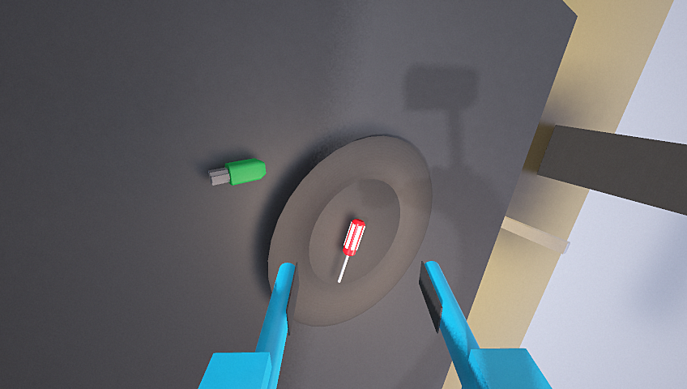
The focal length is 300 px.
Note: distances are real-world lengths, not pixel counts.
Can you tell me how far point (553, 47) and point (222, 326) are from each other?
702 millimetres

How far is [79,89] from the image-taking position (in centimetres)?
19.2

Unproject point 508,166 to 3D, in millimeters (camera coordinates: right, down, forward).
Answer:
(337, -57, 605)

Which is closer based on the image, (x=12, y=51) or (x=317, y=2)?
(x=12, y=51)

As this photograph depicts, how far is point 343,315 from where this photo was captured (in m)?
0.421

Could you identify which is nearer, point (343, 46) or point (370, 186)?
point (343, 46)

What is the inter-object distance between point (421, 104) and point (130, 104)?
1.035 ft

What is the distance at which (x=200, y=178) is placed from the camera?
0.839ft

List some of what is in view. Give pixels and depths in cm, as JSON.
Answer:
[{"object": "plug", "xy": [238, 172], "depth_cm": 25.9}, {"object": "screwdriver", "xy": [352, 241], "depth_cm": 37.2}, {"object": "plate", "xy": [326, 214], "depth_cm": 35.1}]

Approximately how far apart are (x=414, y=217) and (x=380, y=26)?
262 mm

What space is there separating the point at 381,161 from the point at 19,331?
35.1cm

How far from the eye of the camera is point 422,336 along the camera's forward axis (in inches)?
25.27

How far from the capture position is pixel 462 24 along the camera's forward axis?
0.383 metres

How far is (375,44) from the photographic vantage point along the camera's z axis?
31.5 centimetres

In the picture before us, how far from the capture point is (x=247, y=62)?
9.70 inches

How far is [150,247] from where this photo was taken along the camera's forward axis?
251 millimetres

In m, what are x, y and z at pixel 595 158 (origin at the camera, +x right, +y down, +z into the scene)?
(1.801, -0.258, 2.119)

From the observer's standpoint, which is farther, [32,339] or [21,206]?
[32,339]
